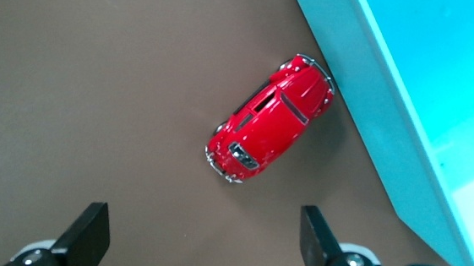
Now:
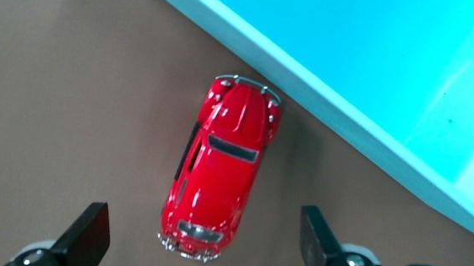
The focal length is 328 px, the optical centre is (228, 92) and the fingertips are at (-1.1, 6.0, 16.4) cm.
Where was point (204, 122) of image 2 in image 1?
[277, 82]
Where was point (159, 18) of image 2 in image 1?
out of view
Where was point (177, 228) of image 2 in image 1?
[228, 147]
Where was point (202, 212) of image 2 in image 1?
[252, 143]
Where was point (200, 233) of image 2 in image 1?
[243, 158]
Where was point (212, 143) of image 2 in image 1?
[282, 98]
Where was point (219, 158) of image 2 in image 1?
[283, 110]
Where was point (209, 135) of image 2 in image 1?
[281, 92]
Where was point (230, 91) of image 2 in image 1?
[306, 68]
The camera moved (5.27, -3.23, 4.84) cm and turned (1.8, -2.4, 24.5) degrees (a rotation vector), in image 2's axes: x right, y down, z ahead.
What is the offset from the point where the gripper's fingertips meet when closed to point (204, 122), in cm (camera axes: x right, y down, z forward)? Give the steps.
Match in image 1: (277, 82)
Lens distortion: small
Corrected for the turn = (277, 82) rotated by (-1.8, 2.4, -24.5) degrees = (284, 70)
Parallax in x = 284 - 204 = 80 px
Pixels from centre = 284 - 228 = 56 px
Depth = (focal length * move right - pixels from centre * move ahead) / parallax = (328 * 5.27 - 56 * 4.84) / 80 = (1728.56 - 271.04) / 80 = 1457.52 / 80 = 18.2 cm
Right of the camera = (x - centre x) * depth / focal length = (204 - 228) * 18.2 / 328 = -1.3 cm
Down from the camera = (y - centre y) * depth / focal length = (122 - 92) * 18.2 / 328 = 1.7 cm
Offset = (right, down, depth) - fingertips = (-1.3, 1.7, 18.2) - (-1.1, 6.0, 16.4) = (-0.2, -4.3, 1.8) cm
Would the fingertips close on that exact spot? no
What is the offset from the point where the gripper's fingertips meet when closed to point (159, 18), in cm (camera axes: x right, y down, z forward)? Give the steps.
Match in image 1: out of view, so can't triangulate
Estimated depth ~ 19.6 cm
Right of the camera = (x - centre x) * depth / focal length = (159 - 228) * 19.6 / 328 = -4.1 cm
Down from the camera = (y - centre y) * depth / focal length = (18 - 92) * 19.6 / 328 = -4.4 cm
Offset = (right, down, depth) - fingertips = (-4.1, -4.4, 19.6) - (-1.1, 6.0, 16.4) = (-3.0, -10.4, 3.2) cm
Would the fingertips close on that exact spot? no
